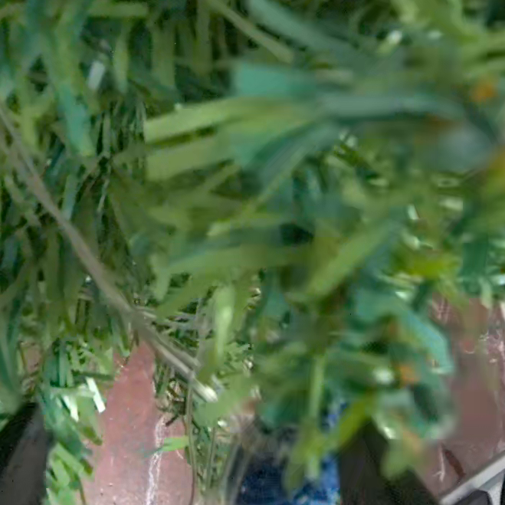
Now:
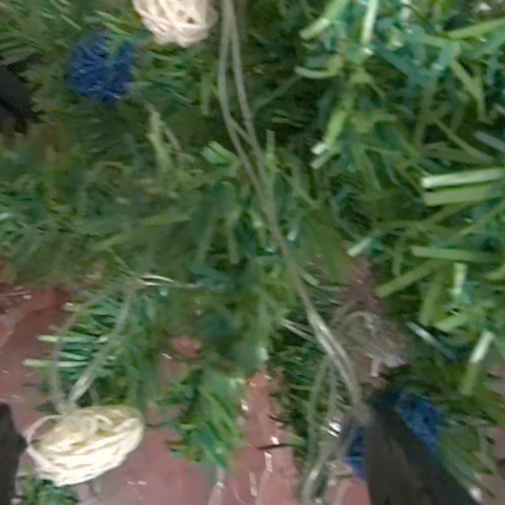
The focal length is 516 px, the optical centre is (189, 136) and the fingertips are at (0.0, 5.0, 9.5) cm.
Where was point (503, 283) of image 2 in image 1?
[319, 307]
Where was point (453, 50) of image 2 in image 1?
out of view
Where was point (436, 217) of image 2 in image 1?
[206, 183]
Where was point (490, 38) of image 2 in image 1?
out of view
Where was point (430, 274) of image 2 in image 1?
[207, 294]
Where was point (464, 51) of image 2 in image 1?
out of view
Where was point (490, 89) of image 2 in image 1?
out of view
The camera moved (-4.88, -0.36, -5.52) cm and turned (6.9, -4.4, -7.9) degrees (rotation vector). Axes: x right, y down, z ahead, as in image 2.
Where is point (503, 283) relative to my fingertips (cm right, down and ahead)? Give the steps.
Match in image 1: (319, 307)
Lens distortion: small
Without the rotation = (319, 307) rotated by (-6.9, 4.4, 7.9) degrees = (339, 404)
Disparity in x = 339 - 503 = -164 px
Pixels from centre = 339 - 189 = 150 px
Depth = (focal length × move right - pixels from centre × move ahead) / disparity = (516 × (-4.88) - 150 × (-5.52)) / (-164) = (-2518.08 - (-828)) / (-164) = -1690.08 / (-164) = 10.3 cm
Right of the camera ≈ 6.3 cm
Down from the camera ≈ 2.7 cm
From the fingertips = (right, down, depth) - fingertips = (6.3, 2.7, 10.3) - (0.0, 5.0, 9.5) = (6.3, -2.3, 0.8) cm
Is that point where the fingertips would close? no
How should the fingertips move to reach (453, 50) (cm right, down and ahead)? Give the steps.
Match in image 1: out of view, so can't triangulate
Estimated depth ≈ 11.8 cm
Right of the camera ≈ 6.0 cm
Down from the camera ≈ -1.8 cm
From the fingertips = (right, down, depth) - fingertips = (6.0, -1.8, 11.8) - (0.0, 5.0, 9.5) = (6.0, -6.8, 2.3) cm
Is that point where the fingertips would close? no
